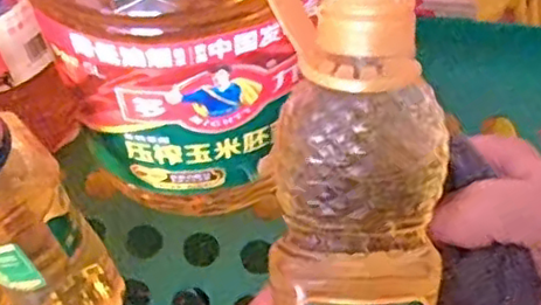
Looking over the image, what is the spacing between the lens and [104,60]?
13.13 inches

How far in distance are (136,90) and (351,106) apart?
134 mm

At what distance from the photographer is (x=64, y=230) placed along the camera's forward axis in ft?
1.152

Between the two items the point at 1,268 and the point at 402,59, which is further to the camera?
the point at 1,268

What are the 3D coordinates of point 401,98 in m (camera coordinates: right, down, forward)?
(0.046, -0.019, 0.258)

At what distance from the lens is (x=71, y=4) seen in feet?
1.042

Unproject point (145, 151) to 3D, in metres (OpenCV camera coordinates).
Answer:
(-0.070, -0.001, 0.409)

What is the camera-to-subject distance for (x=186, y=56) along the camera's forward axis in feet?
1.084

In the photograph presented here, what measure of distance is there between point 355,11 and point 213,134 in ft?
0.527

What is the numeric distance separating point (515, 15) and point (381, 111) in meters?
0.396

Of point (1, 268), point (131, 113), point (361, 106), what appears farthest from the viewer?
point (131, 113)

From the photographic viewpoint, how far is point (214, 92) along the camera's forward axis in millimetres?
359

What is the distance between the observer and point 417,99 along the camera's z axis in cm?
26.3

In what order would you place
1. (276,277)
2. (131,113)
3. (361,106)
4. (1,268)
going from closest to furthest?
(361,106), (276,277), (1,268), (131,113)

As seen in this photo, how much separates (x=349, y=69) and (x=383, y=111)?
0.019m

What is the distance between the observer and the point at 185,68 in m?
0.338

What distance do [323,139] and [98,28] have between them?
12.2cm

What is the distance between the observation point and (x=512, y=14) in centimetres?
60.9

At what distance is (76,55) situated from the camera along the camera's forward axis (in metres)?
0.342

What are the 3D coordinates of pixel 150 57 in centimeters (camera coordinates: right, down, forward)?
(-5.4, -4.3, 32.9)

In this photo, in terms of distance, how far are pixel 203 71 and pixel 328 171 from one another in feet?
0.338

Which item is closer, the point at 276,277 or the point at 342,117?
the point at 342,117

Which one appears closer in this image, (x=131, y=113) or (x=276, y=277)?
(x=276, y=277)
